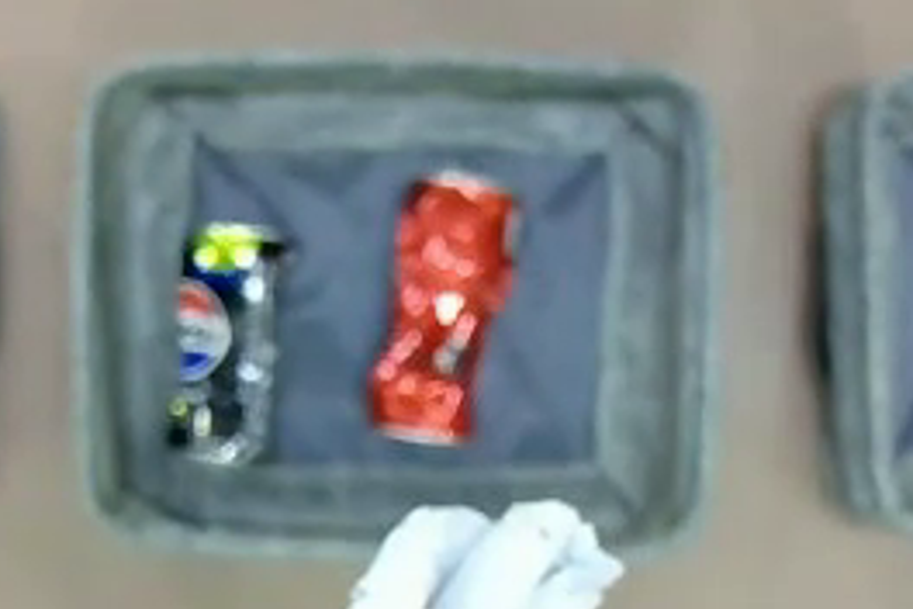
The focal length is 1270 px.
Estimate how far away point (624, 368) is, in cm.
61.6
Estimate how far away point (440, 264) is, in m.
0.583
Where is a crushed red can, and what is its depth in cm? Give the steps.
Location: (451, 250)
Opposite edges: (422, 442), (468, 173)
Apparent span = √((468 − 422)² + (442 − 173)²) = 273 px
Actual span ≈ 12.6 cm
Distance = focal length × actual span ÷ apparent span = 1270 × 12.6 ÷ 273 = 58.6 cm
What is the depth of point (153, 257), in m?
0.620
